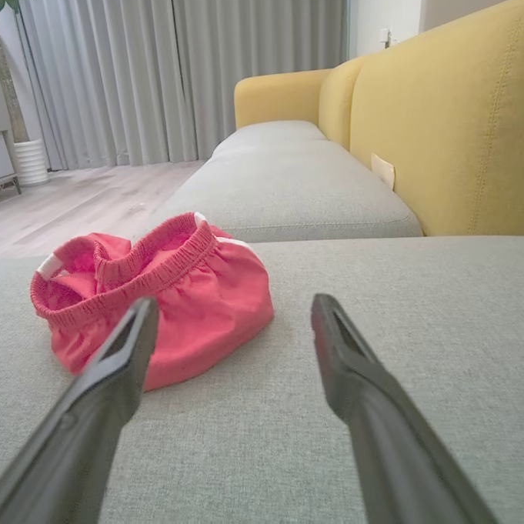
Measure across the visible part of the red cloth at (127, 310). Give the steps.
Physical span ≈ 16.2 cm
Opposite edges: (50, 327), (267, 280)
Span in pixels = sqrt((267 - 50)^2 + (327 - 280)^2) = 222 px
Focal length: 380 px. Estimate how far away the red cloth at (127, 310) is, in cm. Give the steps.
Depth = focal length * physical span / span in pixels = 380 * 16.2 / 222 = 27.7 cm
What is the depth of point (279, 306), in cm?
33.7
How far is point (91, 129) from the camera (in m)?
3.892
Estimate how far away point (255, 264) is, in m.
0.297
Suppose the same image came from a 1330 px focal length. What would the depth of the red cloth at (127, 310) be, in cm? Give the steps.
Depth = focal length * physical span / span in pixels = 1330 * 16.2 / 222 = 97.1 cm
